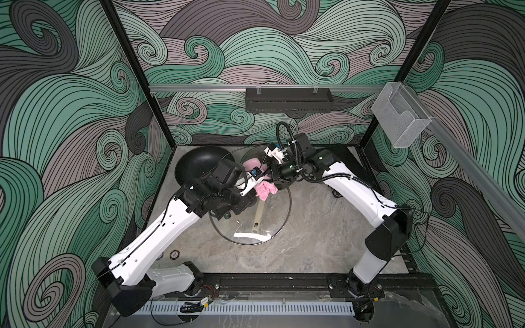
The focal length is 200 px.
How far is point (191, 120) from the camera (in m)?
1.159
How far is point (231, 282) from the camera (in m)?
0.766
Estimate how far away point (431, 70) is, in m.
0.785
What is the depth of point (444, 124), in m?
0.727
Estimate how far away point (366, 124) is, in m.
1.161
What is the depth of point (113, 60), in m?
0.774
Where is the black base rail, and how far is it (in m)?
(334, 284), 0.733 m
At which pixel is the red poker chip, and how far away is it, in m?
(174, 254), 0.826 m
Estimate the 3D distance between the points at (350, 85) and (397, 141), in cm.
35.2
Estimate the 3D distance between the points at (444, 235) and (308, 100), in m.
0.757
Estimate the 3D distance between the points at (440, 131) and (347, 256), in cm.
58.8
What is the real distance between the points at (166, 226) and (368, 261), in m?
0.552
